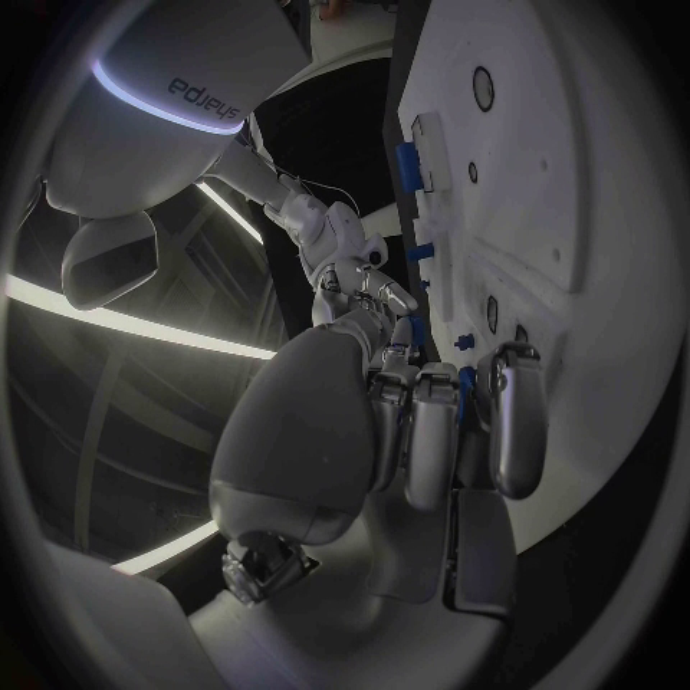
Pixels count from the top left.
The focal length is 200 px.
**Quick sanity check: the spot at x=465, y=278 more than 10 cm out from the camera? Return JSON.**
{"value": true}

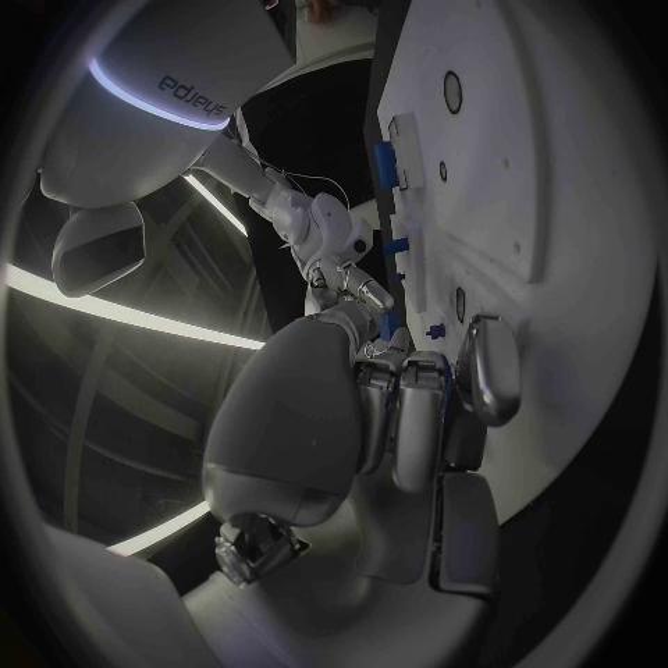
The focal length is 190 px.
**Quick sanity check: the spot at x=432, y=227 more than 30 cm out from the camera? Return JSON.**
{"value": false}

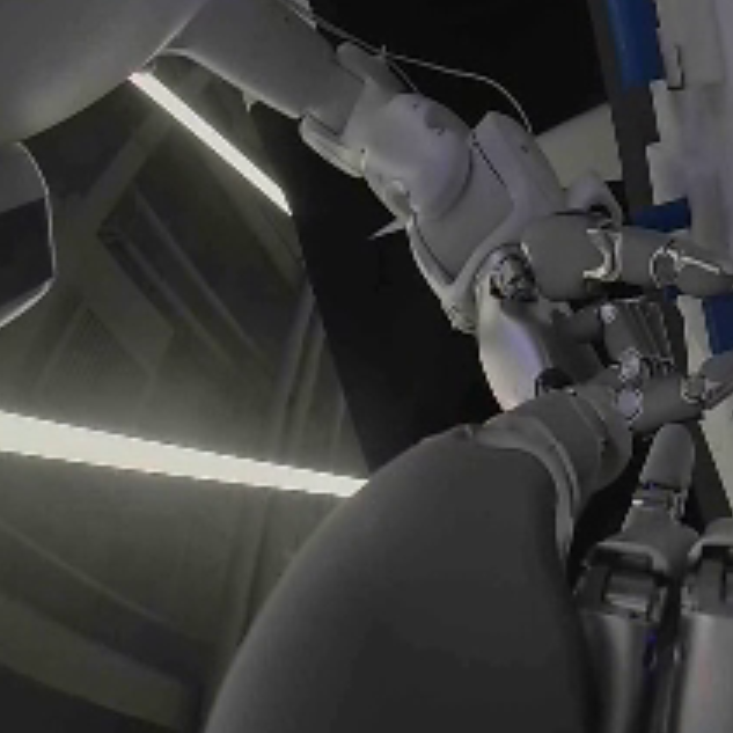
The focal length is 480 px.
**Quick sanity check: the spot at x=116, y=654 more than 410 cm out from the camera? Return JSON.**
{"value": false}

